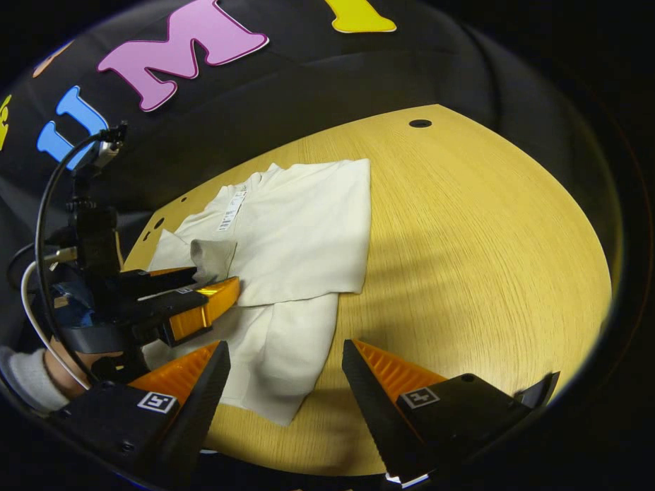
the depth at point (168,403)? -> ~0.050 m.
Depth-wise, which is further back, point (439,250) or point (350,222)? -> Point (350,222).
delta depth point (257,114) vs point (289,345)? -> ~0.281 m.
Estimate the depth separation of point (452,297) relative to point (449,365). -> ~0.042 m.
